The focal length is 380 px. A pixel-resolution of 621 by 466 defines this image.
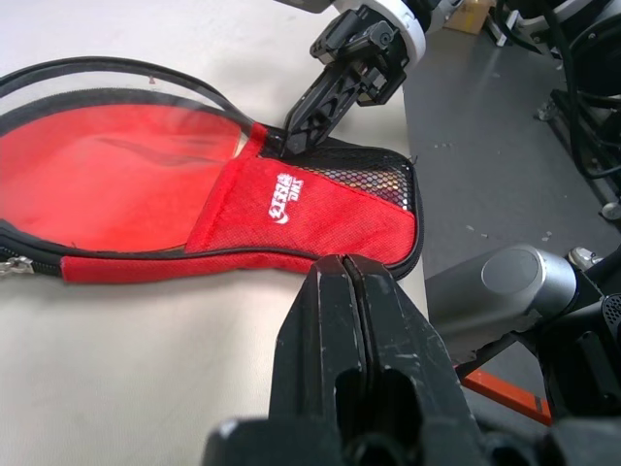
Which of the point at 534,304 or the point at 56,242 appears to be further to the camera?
the point at 534,304

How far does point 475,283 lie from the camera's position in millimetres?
387

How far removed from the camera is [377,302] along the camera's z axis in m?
0.071

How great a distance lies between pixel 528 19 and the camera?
0.906 feet

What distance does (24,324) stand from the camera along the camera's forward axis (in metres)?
0.179

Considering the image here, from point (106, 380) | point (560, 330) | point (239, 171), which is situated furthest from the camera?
point (560, 330)

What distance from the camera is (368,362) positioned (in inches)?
2.42

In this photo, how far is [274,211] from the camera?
22.4cm

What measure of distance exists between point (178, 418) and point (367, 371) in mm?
138

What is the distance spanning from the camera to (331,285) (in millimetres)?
75

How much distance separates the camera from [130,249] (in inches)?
7.88

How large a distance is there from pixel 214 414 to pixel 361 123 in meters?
0.248

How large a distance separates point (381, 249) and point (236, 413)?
11.6 cm

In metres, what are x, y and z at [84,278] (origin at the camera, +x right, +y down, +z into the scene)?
(-0.114, 0.022, 0.192)

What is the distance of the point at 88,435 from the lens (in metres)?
0.156

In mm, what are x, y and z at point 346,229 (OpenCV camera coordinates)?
(22, -3, 224)

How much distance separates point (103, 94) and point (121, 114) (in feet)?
0.057

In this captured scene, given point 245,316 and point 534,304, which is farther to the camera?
point 534,304

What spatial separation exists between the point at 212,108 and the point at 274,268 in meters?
0.133

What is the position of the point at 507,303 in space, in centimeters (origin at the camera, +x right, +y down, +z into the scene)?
(18.8, 6.5, 35.7)

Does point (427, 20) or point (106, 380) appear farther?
point (427, 20)

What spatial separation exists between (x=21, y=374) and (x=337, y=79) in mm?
234

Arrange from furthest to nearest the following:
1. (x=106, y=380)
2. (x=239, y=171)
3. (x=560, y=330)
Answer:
(x=560, y=330)
(x=239, y=171)
(x=106, y=380)
